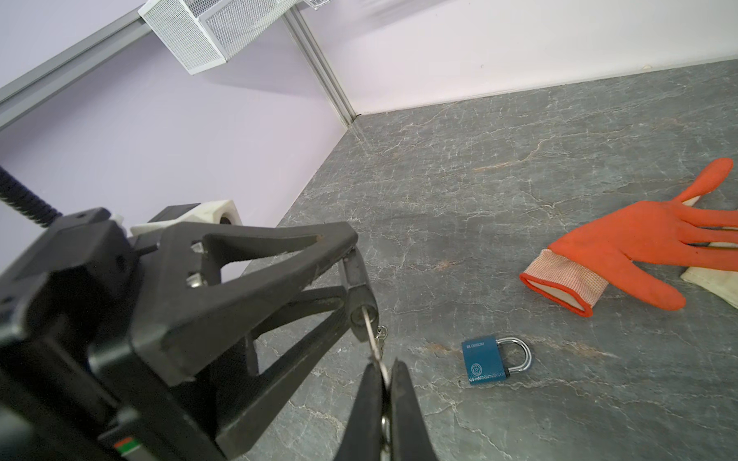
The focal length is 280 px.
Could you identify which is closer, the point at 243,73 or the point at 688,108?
the point at 688,108

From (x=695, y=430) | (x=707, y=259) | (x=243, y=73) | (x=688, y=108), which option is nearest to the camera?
(x=695, y=430)

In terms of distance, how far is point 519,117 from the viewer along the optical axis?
456mm

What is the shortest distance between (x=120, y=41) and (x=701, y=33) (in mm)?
850

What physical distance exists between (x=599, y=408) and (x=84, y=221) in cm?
34.0

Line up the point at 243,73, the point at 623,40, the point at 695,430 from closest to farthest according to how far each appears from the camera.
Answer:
1. the point at 695,430
2. the point at 623,40
3. the point at 243,73

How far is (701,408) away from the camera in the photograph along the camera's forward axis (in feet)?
0.632

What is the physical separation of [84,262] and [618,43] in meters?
0.625

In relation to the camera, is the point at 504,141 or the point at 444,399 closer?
the point at 444,399

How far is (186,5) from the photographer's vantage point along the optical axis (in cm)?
39.0

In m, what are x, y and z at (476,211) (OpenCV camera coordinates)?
(0.156, -0.026, 0.389)

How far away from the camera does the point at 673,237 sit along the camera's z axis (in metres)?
0.231

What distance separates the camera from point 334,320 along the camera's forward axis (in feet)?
0.454

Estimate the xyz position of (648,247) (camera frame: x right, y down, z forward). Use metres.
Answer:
(0.255, 0.015, 0.240)

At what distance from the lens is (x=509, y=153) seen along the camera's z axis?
1.383 ft

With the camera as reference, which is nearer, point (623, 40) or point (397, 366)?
point (397, 366)

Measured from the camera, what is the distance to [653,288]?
0.223 m

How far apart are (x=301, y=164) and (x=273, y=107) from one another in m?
0.137

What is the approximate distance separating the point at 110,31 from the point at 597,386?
2.445 ft

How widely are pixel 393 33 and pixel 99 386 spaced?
2.198ft

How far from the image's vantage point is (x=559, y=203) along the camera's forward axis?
0.335 m

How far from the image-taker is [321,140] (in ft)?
2.478

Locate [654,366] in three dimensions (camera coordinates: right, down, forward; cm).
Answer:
(23.2, 10.4, 21.6)
